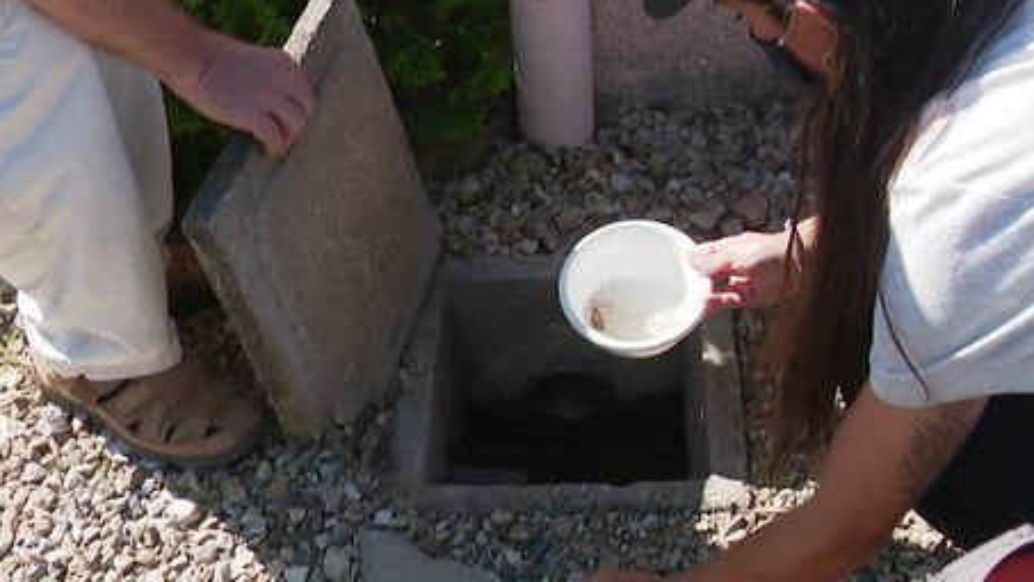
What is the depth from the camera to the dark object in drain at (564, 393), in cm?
314.6
